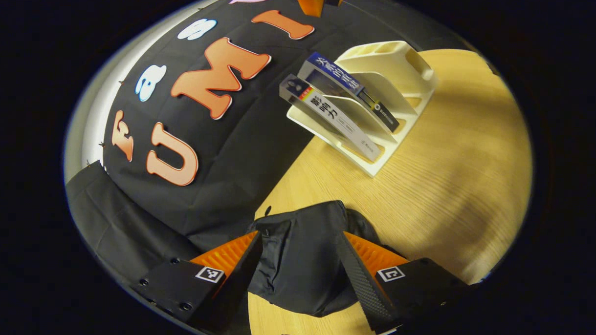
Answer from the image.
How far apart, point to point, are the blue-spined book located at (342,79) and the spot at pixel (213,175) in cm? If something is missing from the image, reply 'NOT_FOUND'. about 71.5 cm
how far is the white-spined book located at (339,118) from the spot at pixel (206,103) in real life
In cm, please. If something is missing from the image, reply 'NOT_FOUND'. about 56.6 cm
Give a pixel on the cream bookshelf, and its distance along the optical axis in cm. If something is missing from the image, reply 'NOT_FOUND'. (390,76), 28.2 cm
